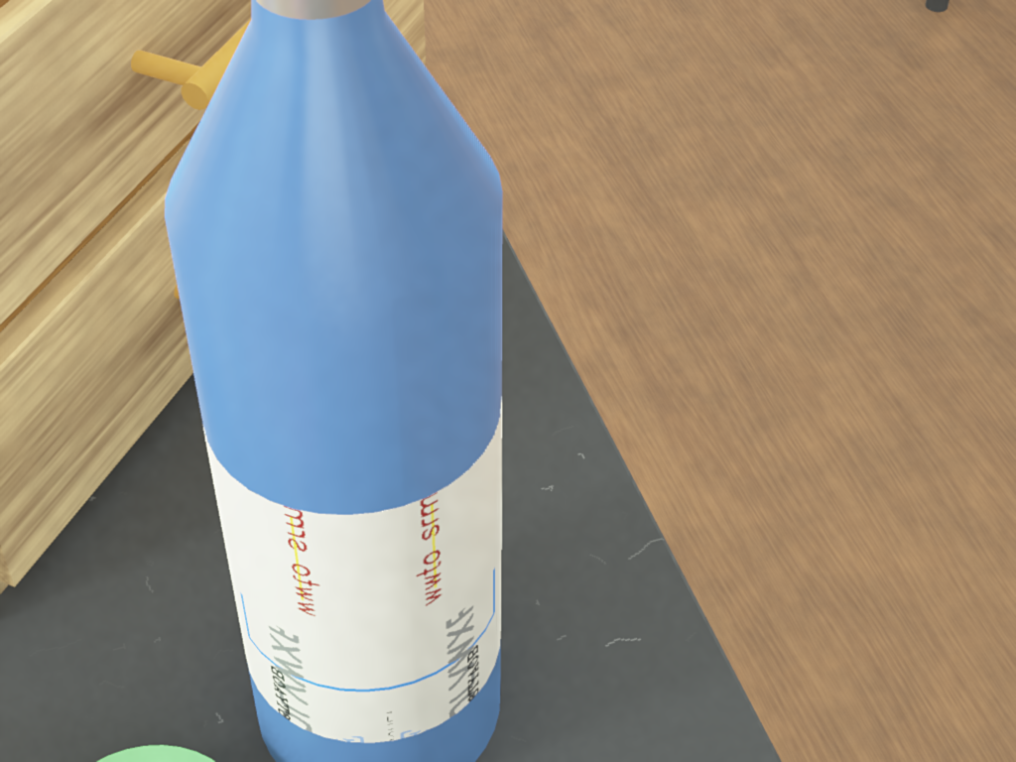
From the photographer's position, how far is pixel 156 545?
63.8cm

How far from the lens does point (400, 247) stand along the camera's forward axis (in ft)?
1.290

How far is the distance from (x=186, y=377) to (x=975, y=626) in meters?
0.884

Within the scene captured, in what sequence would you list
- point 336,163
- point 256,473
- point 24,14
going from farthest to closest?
point 24,14, point 256,473, point 336,163

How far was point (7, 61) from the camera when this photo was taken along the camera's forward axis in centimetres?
50.9

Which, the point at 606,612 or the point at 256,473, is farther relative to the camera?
the point at 606,612

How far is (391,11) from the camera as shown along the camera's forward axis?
762mm

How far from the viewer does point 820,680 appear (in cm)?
132.1

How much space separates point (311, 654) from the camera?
0.498 m

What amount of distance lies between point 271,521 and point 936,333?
1257 millimetres

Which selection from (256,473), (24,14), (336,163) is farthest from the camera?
(24,14)

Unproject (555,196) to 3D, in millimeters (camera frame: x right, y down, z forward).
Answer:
(51, -200, 1760)

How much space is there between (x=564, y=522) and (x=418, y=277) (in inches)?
10.53

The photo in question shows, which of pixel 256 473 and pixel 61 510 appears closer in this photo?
pixel 256 473

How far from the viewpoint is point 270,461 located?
1.439 ft

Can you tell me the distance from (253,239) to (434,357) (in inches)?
2.25

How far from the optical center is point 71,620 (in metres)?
0.612

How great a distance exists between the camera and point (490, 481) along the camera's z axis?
480mm

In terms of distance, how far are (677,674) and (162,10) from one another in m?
0.305

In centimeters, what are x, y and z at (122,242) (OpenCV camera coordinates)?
(-14.4, -5.2, 60.4)

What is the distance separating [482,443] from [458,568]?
0.046 meters

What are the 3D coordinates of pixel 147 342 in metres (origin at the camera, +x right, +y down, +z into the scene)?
(-0.143, -0.015, 0.643)

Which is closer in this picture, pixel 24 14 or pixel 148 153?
pixel 24 14
